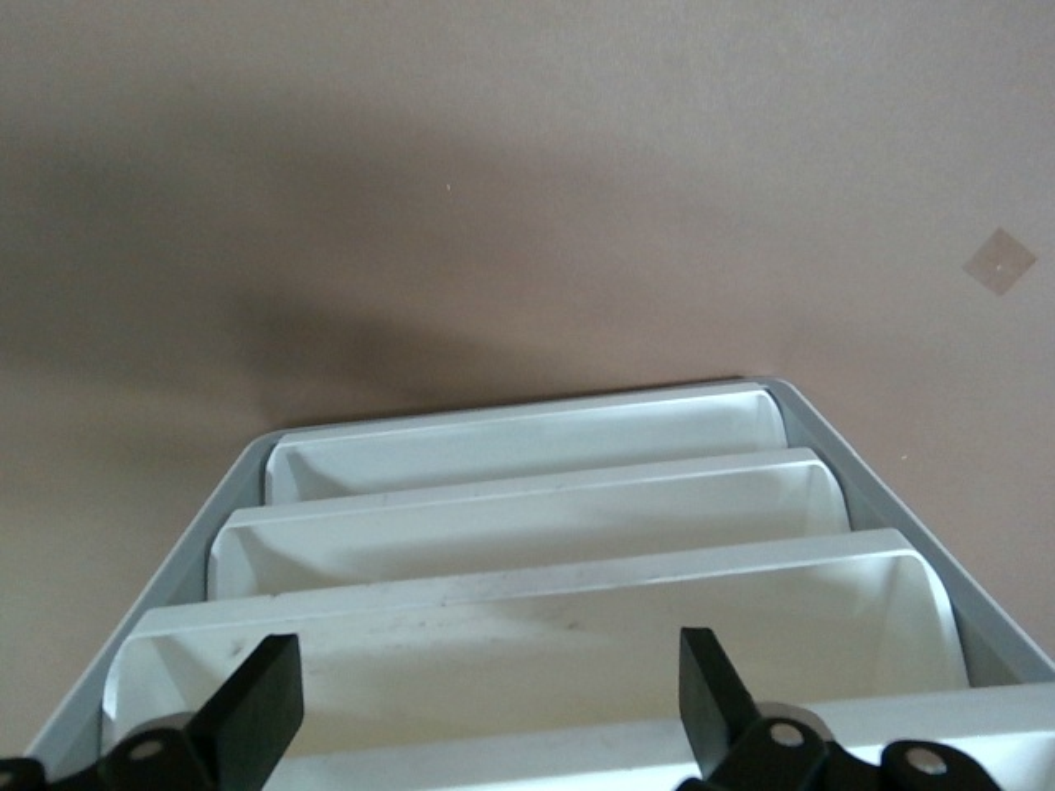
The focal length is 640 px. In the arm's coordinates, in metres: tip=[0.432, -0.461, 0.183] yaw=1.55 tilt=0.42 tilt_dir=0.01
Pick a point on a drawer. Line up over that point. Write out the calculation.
Drawer: pixel (528, 653)
Spot straight below the gripper: (503, 346)
Gap right in the picture ~ 0.009 m
Gap up in the picture ~ -0.039 m
Picture right, in the arm's axes = (cos(yaw), sin(yaw)) = (cos(1.55), sin(1.55)) = (0.021, 1.000)
Picture up, in the arm's axes = (-sin(yaw), cos(yaw)) = (-1.000, 0.021)
Move = gap right * picture right + gap up * picture up = 0.009 * (0.021, 1.000) + (-0.039) * (-1.000, 0.021) = (0.039, 0.008) m
Goal = tip + move = (0.432, -0.461) + (0.039, 0.008) = (0.471, -0.453) m
Length of the move = sqrt(0.039**2 + 0.008**2) = 0.040 m
Lined up to begin with (within 0.02 m)? 0.040 >= 0.02, so no
